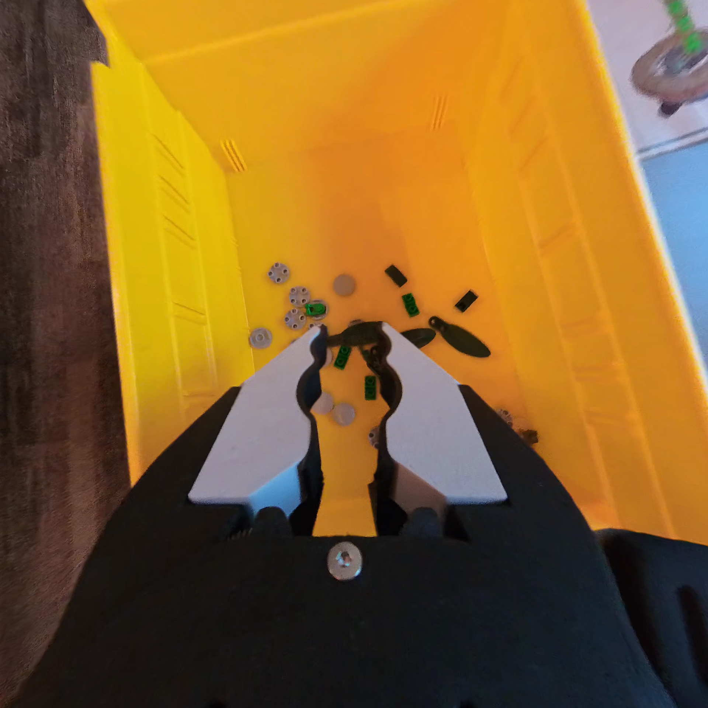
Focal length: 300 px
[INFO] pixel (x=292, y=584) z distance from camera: 47 millimetres
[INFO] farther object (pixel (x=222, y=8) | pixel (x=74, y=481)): Pixel (x=74, y=481)
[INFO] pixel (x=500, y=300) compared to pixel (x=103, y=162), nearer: Pixel (x=103, y=162)
